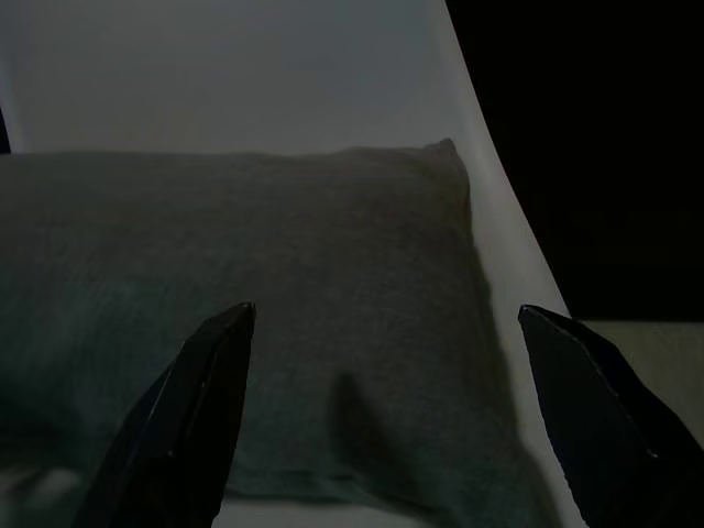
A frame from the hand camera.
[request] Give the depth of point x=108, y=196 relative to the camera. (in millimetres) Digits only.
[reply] 222
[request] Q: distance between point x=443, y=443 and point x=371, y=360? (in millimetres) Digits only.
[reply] 39
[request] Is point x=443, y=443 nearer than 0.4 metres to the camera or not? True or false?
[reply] True.
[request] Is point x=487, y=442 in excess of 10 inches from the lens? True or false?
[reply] False.
